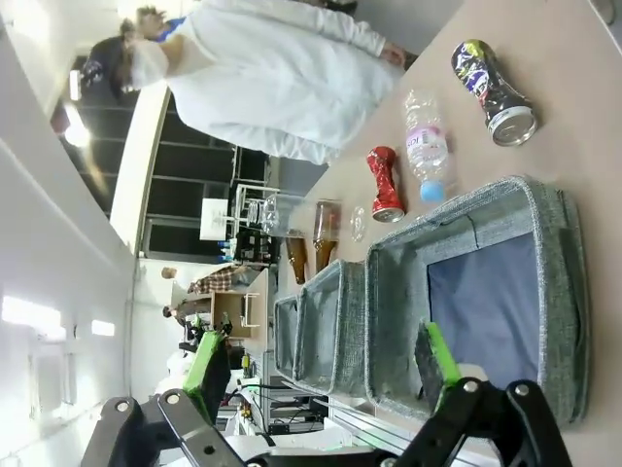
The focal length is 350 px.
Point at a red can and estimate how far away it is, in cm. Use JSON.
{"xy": [385, 182], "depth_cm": 55.5}
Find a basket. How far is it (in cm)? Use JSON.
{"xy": [558, 292], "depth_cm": 22.1}
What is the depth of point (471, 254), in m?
0.388
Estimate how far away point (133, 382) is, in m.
4.351
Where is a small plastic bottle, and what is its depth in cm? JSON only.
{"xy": [424, 145], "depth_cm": 43.6}
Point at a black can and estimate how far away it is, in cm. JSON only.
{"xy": [492, 81], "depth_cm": 31.2}
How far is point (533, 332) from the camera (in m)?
0.289
